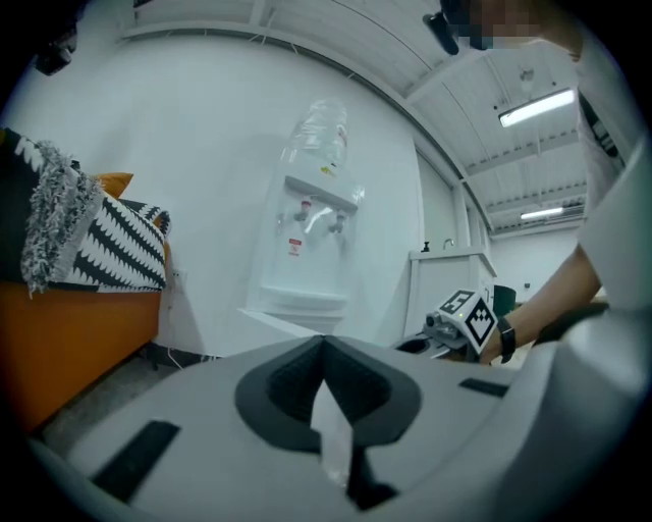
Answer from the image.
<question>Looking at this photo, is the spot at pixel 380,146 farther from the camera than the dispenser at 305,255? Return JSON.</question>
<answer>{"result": true}</answer>
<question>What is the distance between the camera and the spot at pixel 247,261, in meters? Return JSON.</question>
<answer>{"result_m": 0.60}</answer>
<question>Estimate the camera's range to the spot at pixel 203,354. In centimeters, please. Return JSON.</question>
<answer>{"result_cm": 48}</answer>
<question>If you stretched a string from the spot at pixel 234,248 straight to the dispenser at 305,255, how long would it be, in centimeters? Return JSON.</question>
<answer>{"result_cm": 36}</answer>
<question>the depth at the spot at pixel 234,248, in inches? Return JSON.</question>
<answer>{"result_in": 23}</answer>
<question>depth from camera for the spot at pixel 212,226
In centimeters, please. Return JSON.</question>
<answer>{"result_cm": 54}</answer>
